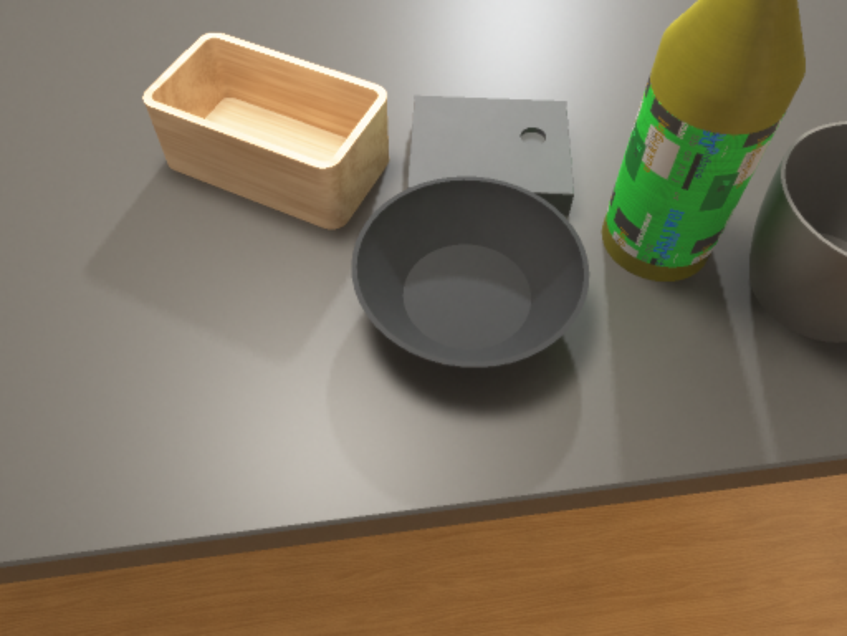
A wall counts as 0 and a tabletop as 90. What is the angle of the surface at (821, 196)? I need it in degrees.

12°

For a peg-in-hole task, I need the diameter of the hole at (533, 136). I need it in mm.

17 mm

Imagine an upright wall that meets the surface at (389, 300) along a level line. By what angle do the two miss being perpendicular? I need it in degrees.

45°

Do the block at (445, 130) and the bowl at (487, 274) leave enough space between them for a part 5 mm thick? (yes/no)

Yes

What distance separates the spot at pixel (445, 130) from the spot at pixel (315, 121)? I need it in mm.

93 mm

